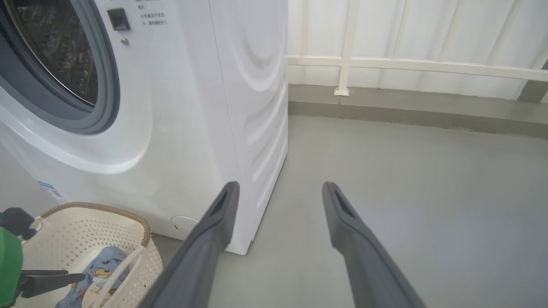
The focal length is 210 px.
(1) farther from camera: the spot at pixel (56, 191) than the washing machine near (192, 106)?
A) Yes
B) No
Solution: A
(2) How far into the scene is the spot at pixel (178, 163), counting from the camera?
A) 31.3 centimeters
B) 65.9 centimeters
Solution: A
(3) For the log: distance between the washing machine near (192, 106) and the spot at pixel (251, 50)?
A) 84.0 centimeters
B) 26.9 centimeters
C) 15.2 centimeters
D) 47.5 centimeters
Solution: C
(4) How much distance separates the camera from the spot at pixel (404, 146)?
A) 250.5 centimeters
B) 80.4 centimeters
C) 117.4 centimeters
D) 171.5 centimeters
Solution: B
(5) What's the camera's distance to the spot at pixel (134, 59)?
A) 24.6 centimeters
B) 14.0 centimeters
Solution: A
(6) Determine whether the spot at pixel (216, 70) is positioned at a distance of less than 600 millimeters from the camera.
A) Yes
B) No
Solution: A
